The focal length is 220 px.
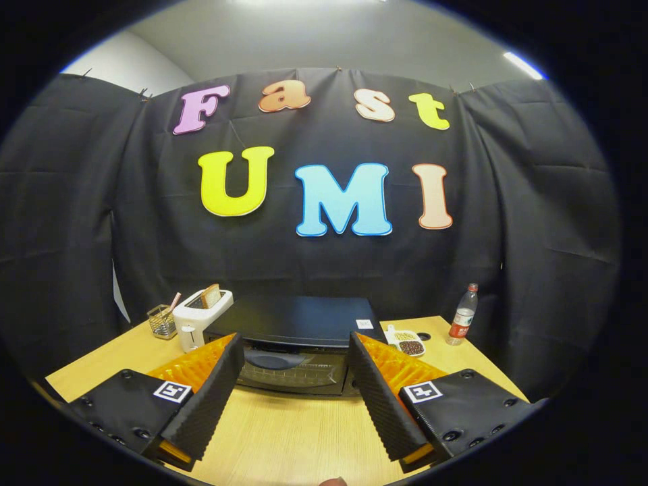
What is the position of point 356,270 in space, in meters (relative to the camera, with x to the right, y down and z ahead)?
(0.116, 0.112, 0.771)

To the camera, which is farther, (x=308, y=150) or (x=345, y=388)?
(x=308, y=150)

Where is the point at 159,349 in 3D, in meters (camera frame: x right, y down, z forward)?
(-0.440, 0.339, 0.390)

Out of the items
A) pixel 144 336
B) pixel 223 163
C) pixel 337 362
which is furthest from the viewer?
pixel 223 163

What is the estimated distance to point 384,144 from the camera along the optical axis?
0.740 metres

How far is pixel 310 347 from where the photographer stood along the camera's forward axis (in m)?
0.303

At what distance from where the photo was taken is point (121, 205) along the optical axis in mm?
657

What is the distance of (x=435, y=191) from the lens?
29.62 inches

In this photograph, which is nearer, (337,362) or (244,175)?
(337,362)

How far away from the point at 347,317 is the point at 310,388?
0.603 feet

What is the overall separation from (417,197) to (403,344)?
58.6 cm

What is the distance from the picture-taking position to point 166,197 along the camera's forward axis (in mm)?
702

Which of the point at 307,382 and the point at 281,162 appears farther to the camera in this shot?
the point at 281,162

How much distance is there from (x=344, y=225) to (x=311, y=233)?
0.395ft

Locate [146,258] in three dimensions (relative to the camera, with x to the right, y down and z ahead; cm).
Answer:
(-76.6, 7.3, 71.0)

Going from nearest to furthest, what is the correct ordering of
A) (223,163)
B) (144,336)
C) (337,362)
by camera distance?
1. (337,362)
2. (144,336)
3. (223,163)

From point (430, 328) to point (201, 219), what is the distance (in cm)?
95.9

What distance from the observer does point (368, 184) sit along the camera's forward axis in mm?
746

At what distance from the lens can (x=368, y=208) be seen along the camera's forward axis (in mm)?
752

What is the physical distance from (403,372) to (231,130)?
3.149 ft

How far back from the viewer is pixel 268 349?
11.93 inches

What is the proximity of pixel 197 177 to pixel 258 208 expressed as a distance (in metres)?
0.305

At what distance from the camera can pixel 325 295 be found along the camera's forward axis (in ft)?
2.547
